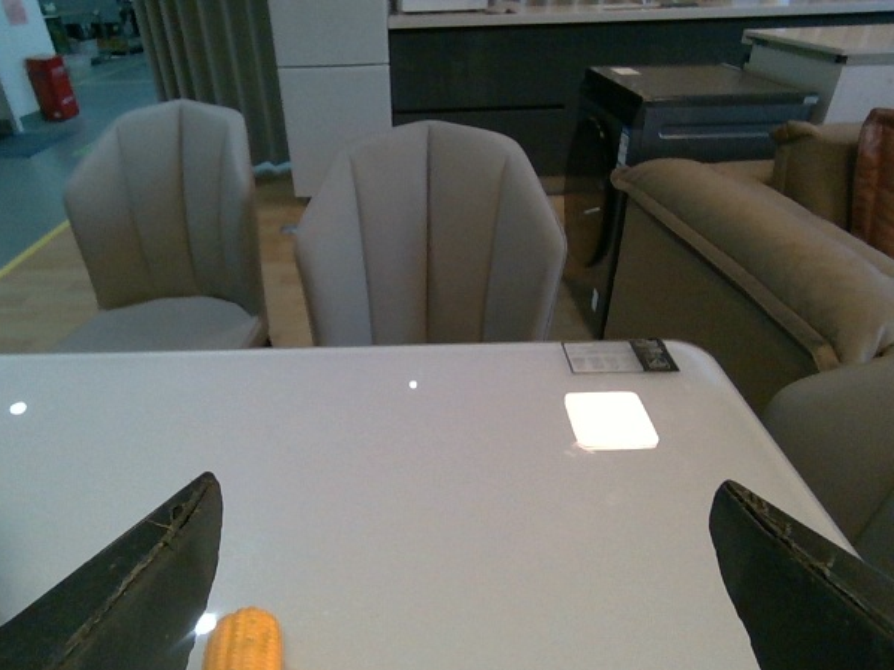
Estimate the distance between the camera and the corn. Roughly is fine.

0.36 metres.

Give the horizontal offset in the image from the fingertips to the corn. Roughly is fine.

Left 0.11 metres.

